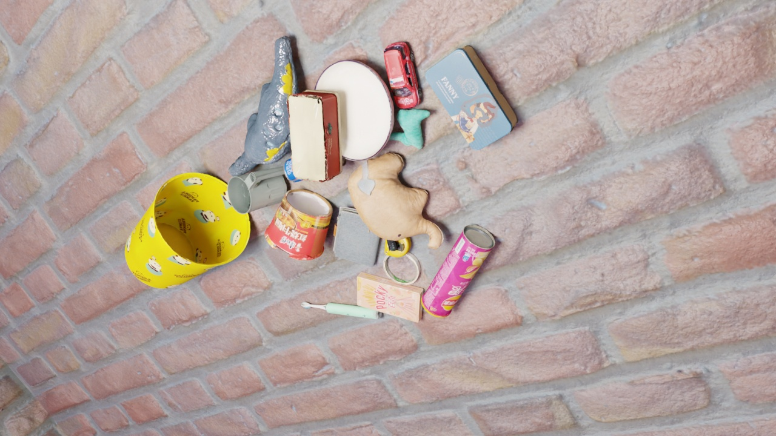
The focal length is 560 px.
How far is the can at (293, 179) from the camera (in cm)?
117.5
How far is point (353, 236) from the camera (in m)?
1.213
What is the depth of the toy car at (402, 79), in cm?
101.5
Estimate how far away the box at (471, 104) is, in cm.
97.0
